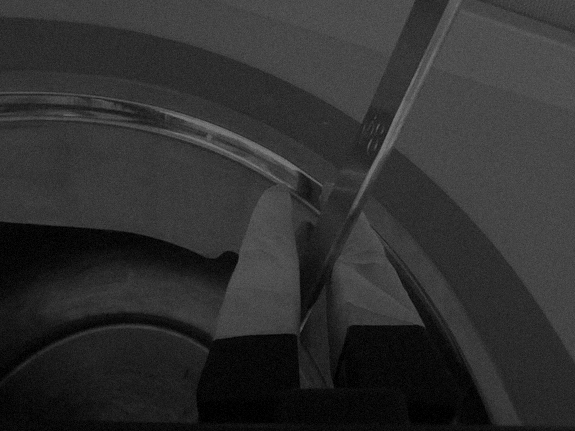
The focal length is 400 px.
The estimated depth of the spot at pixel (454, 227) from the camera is seventeen centimetres.
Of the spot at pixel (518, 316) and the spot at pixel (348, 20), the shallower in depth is the spot at pixel (518, 316).
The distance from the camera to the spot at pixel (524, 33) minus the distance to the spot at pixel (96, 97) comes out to eight centimetres.
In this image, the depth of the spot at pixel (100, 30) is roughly seventeen centimetres.
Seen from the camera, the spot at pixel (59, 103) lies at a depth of fourteen centimetres.
